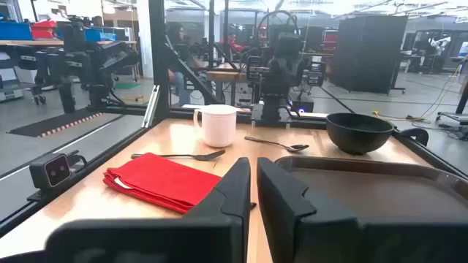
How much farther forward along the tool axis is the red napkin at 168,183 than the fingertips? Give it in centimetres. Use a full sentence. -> The remaining forward travel before the fingers are even with the red napkin at 168,183 is 24.7 cm.
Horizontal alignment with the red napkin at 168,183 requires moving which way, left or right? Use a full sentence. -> The red napkin at 168,183 lies to the gripper's left.
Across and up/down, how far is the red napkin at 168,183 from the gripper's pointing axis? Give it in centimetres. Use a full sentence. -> The alignment correction needed for the red napkin at 168,183 in the end effector's frame is 12.1 cm left and 17.0 cm down.
